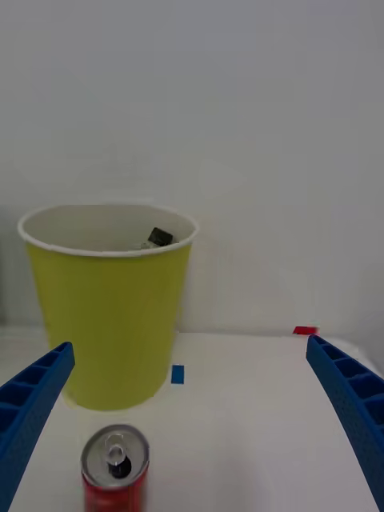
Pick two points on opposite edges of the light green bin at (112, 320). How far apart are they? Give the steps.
Actual size ≈ 27.7 cm
Edges: (107, 204), (115, 409)
Size in the image = sqrt((115 - 107)^2 + (409 - 204)^2) = 205 px
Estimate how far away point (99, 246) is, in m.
0.469
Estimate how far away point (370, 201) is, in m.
0.476
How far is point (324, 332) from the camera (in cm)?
58.1
